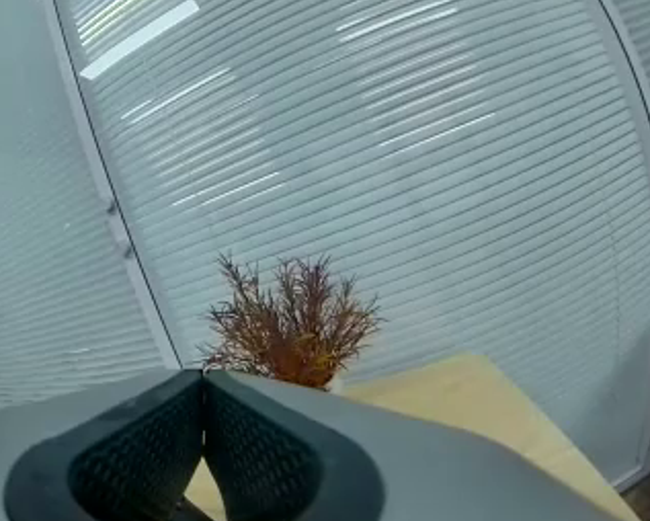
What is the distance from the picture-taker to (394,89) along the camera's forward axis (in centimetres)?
49.3

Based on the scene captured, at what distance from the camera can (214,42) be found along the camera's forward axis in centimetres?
45.6

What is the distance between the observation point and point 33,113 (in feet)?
1.47

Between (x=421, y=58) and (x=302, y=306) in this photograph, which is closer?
(x=302, y=306)

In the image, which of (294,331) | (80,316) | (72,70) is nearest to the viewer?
(294,331)

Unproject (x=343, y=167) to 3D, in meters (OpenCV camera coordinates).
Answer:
(0.035, -0.153, 0.518)

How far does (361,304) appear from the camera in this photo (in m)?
0.57

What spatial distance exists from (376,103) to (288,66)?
0.533 ft

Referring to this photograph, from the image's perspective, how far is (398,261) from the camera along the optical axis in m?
0.55

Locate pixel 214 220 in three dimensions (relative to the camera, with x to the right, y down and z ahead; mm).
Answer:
(-196, -71, 529)

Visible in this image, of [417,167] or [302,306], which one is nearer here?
[302,306]

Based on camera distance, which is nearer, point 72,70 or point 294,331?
point 294,331

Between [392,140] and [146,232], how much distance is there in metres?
0.48

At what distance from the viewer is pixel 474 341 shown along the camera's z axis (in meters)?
0.58

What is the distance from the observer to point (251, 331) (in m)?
0.38

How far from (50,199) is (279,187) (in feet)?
1.74

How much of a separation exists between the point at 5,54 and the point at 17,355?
882 mm

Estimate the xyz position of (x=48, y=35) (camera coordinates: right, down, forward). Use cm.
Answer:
(-60.5, -53.4, 40.8)

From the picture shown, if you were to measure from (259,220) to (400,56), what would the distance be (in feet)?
1.23

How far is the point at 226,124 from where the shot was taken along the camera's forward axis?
0.49m

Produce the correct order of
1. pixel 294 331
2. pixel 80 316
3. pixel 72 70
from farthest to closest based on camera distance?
pixel 80 316
pixel 72 70
pixel 294 331

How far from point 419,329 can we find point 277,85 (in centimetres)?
49.2

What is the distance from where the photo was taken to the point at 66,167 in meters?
0.49
